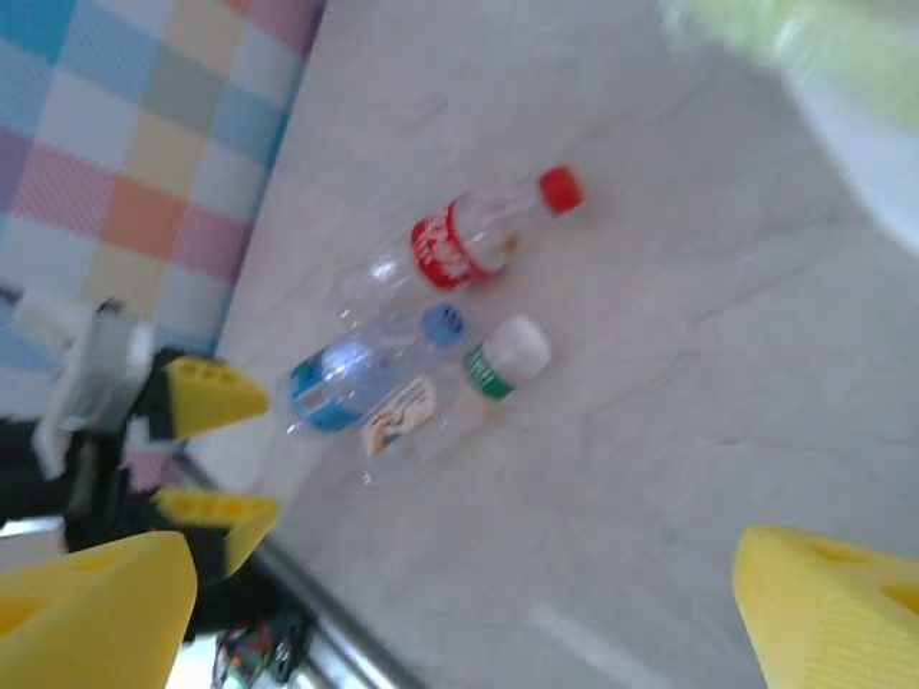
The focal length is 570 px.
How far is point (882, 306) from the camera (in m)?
0.272
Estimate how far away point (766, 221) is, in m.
0.318
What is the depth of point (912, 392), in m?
0.258
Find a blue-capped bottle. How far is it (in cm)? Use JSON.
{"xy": [342, 381], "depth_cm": 46.5}
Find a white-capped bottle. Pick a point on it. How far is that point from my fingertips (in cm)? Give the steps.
Where the fingertips would meet: at (461, 559), depth ≈ 9.3 cm
White-capped bottle: at (448, 401), depth ≈ 41.3 cm
Forward = object depth - fingertip depth = 41.3 - 9.3 = 32.0 cm
Right of the fingertips ≈ -0.4 cm
Down from the fingertips ≈ 0.5 cm
Straight-line distance = √(forward² + right² + down²) = √(32.0² + (-0.4)² + 0.5²) = 32.0 cm
